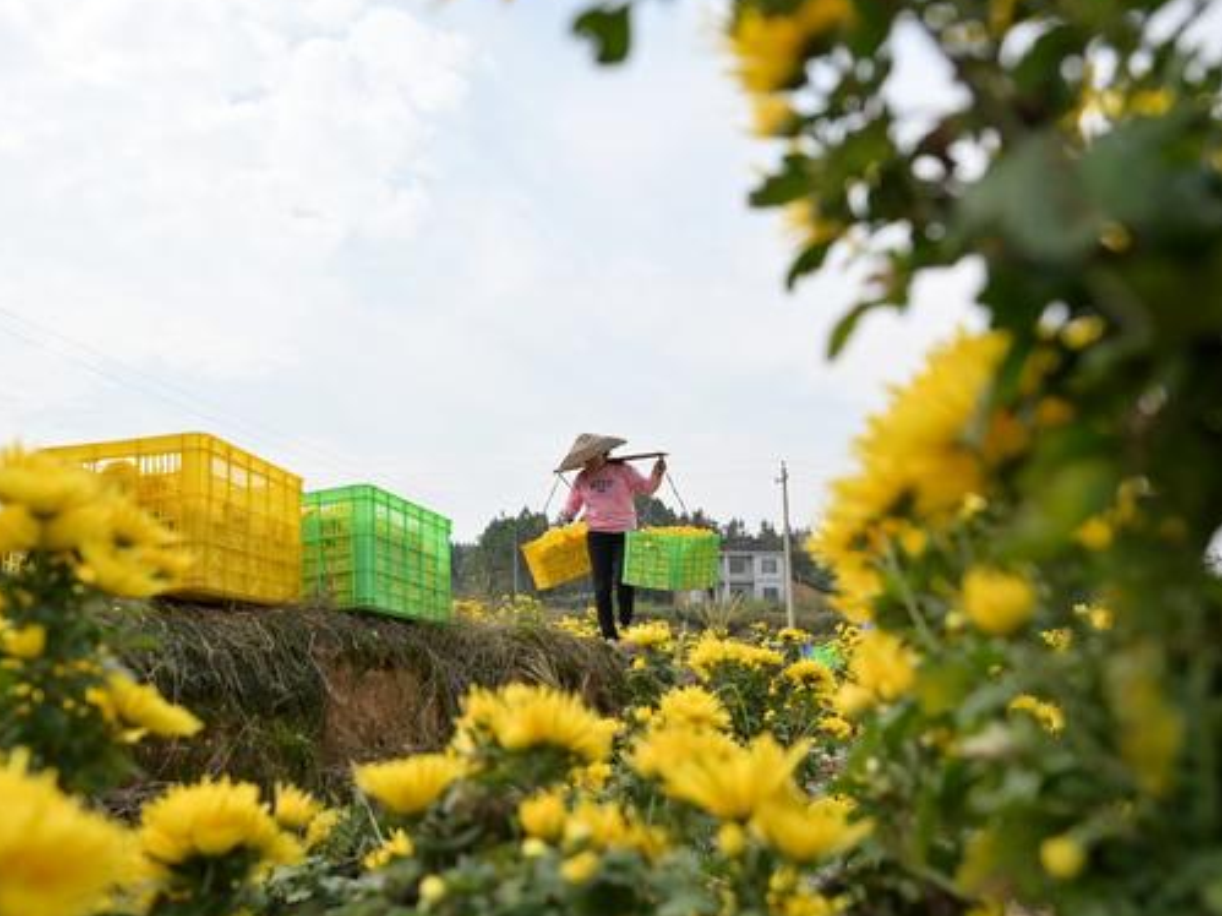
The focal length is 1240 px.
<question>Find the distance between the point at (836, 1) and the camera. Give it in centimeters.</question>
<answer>118.3</answer>
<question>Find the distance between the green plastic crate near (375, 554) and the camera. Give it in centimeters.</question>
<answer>389.5</answer>
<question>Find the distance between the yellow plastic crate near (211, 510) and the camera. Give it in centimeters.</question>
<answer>325.3</answer>
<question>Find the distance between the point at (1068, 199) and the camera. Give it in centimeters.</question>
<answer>106.7</answer>
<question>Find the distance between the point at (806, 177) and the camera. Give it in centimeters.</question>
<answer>121.0</answer>
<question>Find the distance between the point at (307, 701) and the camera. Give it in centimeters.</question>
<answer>327.7</answer>
